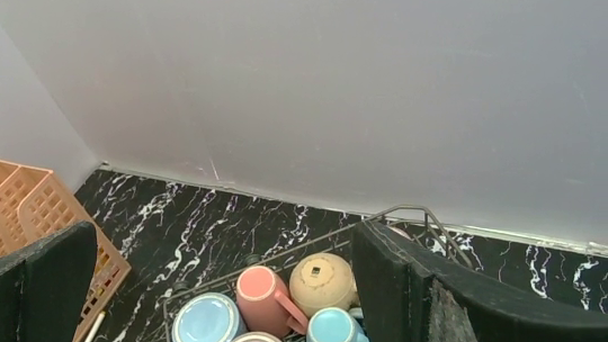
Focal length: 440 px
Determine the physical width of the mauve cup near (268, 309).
75 millimetres.
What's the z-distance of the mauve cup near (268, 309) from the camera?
622 millimetres.
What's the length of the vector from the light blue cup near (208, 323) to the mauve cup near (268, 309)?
87 millimetres.
